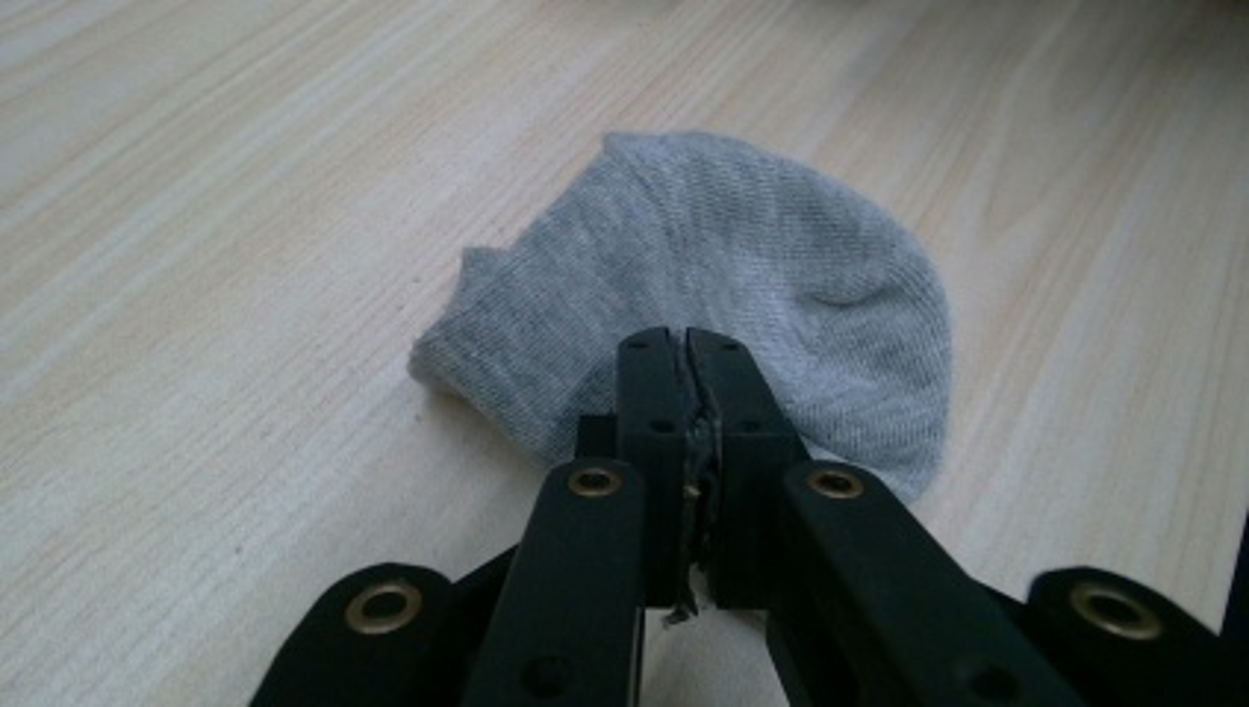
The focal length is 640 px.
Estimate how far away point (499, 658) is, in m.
0.049
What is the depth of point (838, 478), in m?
0.071
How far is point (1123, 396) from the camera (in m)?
0.128
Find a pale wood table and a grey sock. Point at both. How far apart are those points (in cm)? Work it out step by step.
Pale wood table: at (222, 190), depth ≈ 12.9 cm
Grey sock: at (737, 278), depth ≈ 11.3 cm
Gap in the image plane ≈ 10.4 cm
Depth gap = 12.9 - 11.3 = 1.6 cm
Straight-line distance = √(gap in the image plane² + depth gap²) = √(10.4² + 1.6²) = 10.5 cm
